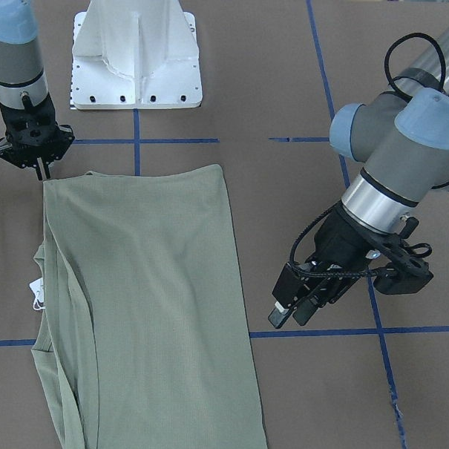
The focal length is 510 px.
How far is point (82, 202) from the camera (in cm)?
91.5
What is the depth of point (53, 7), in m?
1.135
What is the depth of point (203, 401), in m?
0.774
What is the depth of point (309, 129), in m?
1.027
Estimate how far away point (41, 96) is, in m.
0.740
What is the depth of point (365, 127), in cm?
69.2
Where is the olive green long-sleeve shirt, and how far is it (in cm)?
(143, 346), 81.8 cm
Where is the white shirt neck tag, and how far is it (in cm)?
(37, 286), 85.8 cm
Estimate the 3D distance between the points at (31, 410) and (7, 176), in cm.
43.9
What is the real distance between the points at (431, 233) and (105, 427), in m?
0.675
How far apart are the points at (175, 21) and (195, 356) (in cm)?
64.4
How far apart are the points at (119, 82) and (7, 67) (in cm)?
39.5
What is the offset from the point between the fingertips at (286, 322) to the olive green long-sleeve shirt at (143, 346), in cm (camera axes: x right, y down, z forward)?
-20.4, 5.0, 10.9
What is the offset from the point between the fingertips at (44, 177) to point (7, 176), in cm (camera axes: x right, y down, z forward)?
-7.9, -0.9, 3.9
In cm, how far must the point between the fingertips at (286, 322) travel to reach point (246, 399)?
15.4
